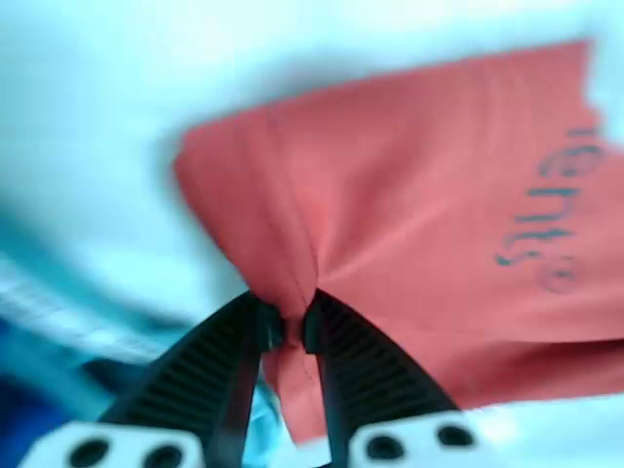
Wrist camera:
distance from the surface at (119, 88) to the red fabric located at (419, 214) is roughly 7.9 centimeters
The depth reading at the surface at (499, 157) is 11.0 centimeters.
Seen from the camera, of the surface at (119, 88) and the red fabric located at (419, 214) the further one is the red fabric located at (419, 214).
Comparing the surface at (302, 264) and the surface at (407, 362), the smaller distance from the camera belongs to the surface at (407, 362).
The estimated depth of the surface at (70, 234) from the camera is 11.2 centimeters.
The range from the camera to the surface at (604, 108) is 10.2 centimeters.
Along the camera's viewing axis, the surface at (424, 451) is 7.2 centimeters out.
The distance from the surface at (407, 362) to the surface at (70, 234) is 8.8 centimeters.
